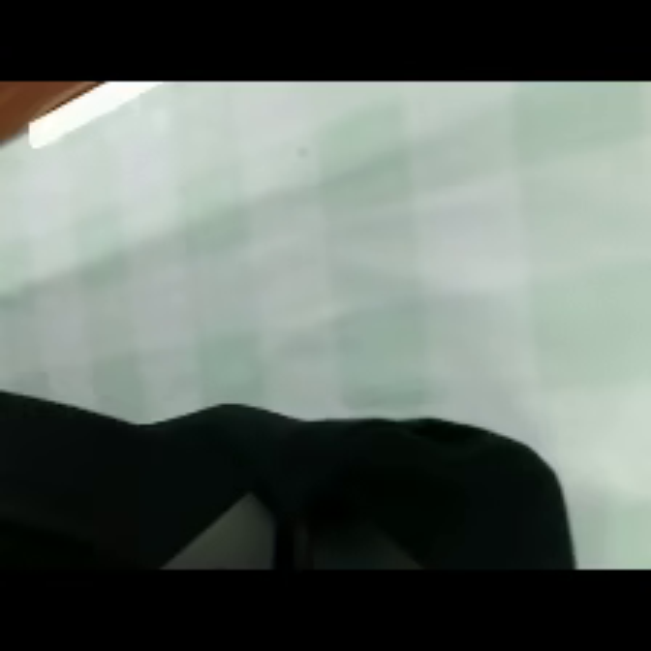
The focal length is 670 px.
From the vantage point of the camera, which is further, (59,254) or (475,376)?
(59,254)

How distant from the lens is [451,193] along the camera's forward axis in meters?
0.246

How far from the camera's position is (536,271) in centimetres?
23.2

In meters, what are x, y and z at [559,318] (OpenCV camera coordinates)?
(0.095, -0.015, 0.229)

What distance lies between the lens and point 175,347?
1.090 ft

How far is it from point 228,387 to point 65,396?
0.122 meters

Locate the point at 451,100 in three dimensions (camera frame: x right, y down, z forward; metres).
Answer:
(0.061, -0.095, 0.242)

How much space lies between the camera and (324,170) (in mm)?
275

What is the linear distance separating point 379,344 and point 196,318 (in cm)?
9.8

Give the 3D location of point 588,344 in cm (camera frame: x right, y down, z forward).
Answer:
(10.3, -0.6, 22.5)

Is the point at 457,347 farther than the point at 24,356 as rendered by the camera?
No

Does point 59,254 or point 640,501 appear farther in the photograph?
point 59,254

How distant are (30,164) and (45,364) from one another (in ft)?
0.378

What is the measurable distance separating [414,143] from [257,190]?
0.075 meters

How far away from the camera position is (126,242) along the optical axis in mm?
345

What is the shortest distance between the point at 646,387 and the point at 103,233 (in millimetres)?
265

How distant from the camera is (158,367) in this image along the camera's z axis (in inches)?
13.42

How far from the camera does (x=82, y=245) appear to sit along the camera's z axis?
36.4 centimetres

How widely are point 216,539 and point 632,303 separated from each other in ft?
0.520

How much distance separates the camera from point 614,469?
225mm

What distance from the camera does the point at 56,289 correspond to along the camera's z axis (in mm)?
381
